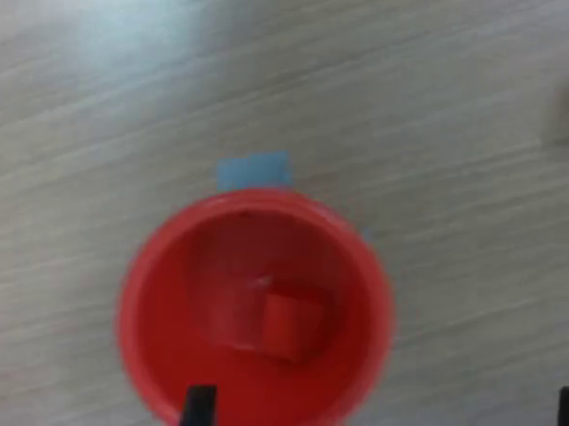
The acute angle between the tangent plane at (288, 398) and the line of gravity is 2 degrees.
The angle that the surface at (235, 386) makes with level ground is 88 degrees.
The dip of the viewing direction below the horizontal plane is 78 degrees.
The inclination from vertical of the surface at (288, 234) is 85 degrees.
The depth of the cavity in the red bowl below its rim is 2.6 inches.
